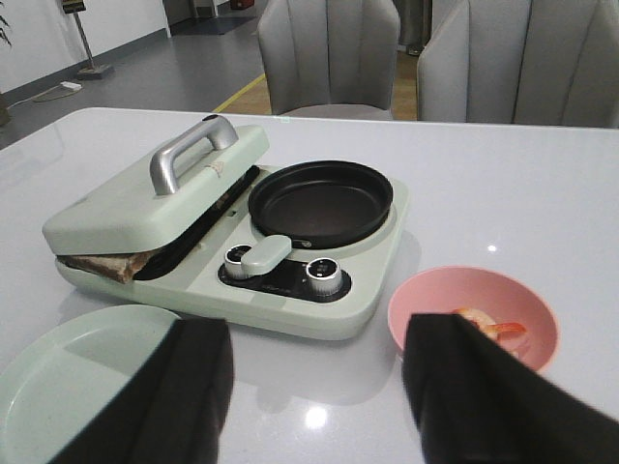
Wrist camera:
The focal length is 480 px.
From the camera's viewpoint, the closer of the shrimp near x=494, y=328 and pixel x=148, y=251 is the shrimp near x=494, y=328.
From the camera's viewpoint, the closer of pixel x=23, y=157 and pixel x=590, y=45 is pixel x=23, y=157.
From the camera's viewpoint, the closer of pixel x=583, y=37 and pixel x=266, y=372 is pixel x=266, y=372.
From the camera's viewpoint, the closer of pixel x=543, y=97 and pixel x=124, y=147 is pixel x=124, y=147.
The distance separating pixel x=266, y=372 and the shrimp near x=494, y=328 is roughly 21 cm.
